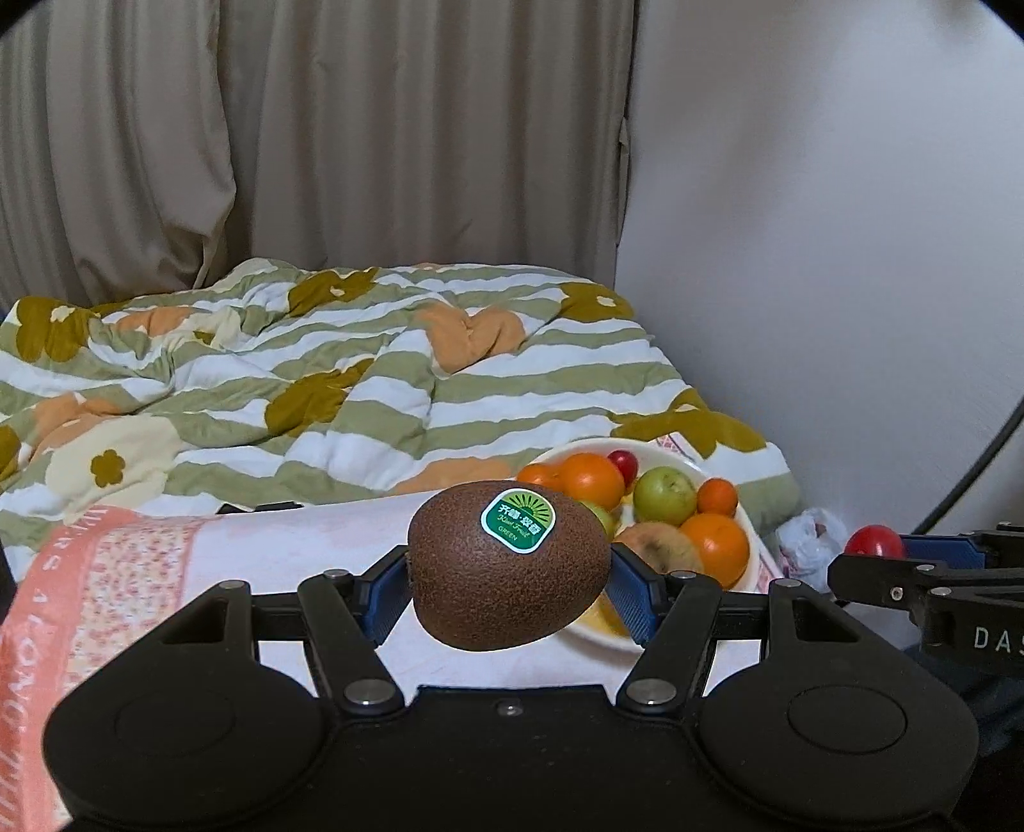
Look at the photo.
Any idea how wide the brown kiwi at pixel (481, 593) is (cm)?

5.7 centimetres

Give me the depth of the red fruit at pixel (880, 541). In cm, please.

14.0 centimetres

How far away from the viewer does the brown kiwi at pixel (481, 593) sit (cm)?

11.9 centimetres

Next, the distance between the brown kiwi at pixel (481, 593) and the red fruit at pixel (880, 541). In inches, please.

5.9 inches

